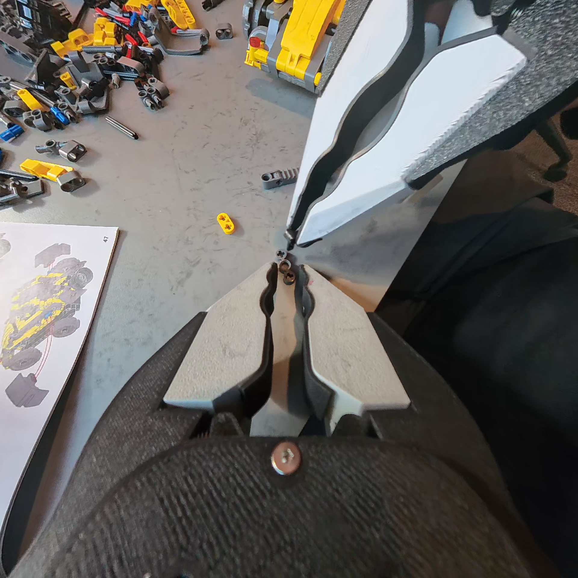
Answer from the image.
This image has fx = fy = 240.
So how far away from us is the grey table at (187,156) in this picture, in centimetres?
Roughly 18.4 centimetres.
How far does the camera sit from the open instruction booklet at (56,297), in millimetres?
Roughly 149 millimetres.
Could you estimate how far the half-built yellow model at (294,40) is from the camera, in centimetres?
Roughly 16.7 centimetres.
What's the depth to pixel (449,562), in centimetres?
Roughly 3.8 centimetres.
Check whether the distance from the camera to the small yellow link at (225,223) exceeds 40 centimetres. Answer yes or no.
No.
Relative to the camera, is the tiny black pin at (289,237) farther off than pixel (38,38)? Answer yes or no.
No.
